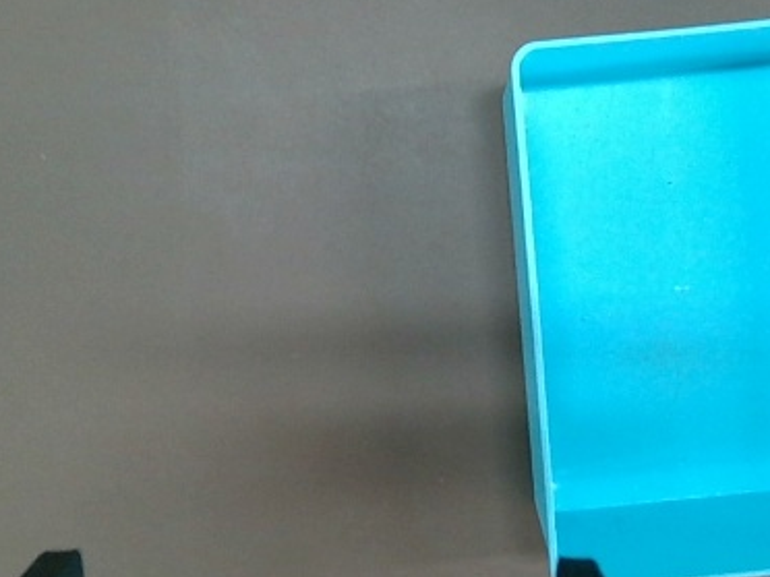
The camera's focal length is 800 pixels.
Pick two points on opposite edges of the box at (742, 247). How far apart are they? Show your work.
Real span ≈ 31.7 cm
Edges: (725, 25), (767, 574)
Span in the image = √((767 - 725)² + (574 - 25)²) = 551 px
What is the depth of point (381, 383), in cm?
55.7
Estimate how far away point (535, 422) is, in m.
0.505
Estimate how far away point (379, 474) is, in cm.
56.4
